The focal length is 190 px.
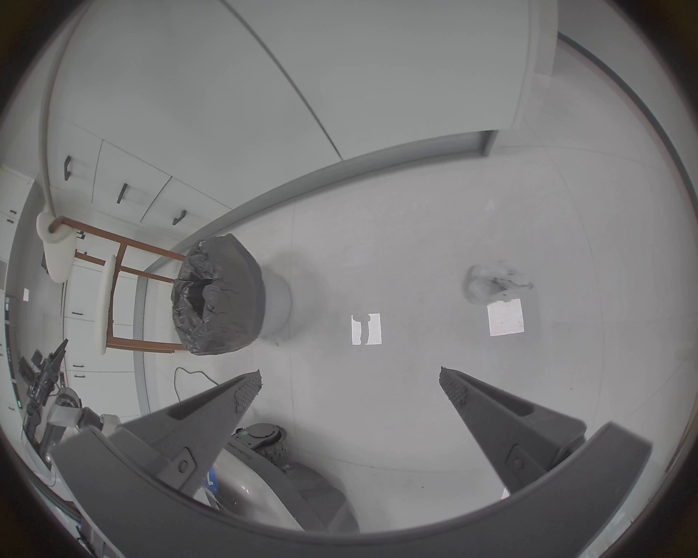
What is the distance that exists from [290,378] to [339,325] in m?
0.211

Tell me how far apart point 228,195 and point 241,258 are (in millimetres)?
270

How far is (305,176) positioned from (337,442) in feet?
2.355

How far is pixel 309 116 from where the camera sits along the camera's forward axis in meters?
0.274

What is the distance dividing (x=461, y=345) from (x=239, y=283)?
1.450 ft

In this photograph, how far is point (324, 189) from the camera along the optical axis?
548 millimetres

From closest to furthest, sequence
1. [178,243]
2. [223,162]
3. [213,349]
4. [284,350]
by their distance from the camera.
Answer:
[213,349] → [223,162] → [284,350] → [178,243]

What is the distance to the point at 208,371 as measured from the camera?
2.018ft

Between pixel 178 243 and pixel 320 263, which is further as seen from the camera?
pixel 178 243

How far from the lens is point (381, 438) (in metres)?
0.345

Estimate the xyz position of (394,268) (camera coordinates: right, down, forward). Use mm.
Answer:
(106, -24, 418)

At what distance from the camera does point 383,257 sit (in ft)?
1.419

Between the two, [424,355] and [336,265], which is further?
[336,265]

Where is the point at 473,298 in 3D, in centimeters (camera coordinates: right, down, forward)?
(26.1, 3.9, 34.1)

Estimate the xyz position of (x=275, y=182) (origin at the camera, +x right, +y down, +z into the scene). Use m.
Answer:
(-0.191, -0.258, 0.448)

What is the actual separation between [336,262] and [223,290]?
0.275 m

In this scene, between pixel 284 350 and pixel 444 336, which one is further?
pixel 284 350

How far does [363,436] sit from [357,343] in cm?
23.1

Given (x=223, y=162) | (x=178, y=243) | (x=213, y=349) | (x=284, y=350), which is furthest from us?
(x=178, y=243)

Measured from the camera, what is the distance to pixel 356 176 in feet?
1.684

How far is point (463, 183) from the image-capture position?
0.390 metres

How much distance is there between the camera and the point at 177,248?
0.823 m

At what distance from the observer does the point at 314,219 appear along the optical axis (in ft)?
1.761
